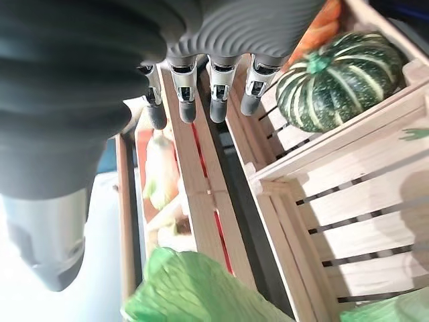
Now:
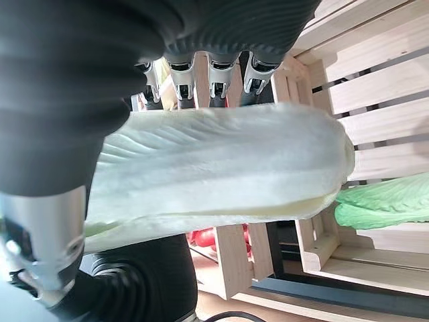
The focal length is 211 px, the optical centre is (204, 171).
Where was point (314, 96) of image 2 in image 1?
[299, 208]
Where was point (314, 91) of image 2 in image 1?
[297, 204]
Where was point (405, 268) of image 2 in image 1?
out of view
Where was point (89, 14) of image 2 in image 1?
on the gripper
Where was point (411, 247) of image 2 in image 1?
out of view
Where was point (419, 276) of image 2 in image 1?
out of view
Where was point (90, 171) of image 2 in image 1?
on the gripper
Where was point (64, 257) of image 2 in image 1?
on the gripper
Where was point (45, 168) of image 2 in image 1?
on the gripper
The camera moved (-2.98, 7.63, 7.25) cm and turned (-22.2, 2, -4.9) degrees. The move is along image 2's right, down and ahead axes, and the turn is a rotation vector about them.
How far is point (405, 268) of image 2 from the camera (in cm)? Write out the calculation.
Match in image 1: out of view, so can't triangulate
Estimated depth: about 34.1 cm
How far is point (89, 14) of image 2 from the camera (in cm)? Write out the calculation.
Match in image 1: it moves with the camera, so can't triangulate
Estimated depth: about 4.1 cm
